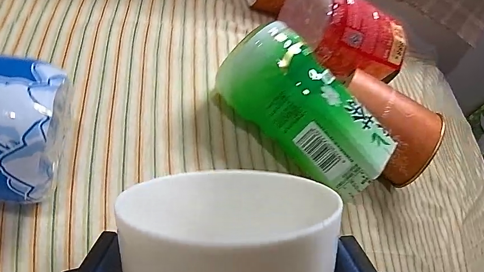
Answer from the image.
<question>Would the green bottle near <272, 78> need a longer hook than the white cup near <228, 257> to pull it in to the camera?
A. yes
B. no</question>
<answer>A.</answer>
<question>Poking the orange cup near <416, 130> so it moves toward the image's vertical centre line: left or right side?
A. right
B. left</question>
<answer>A.</answer>
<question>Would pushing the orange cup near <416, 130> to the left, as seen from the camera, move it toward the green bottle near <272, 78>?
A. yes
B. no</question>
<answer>A.</answer>
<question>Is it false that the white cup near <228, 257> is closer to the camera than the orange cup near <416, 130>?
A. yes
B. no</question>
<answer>B.</answer>
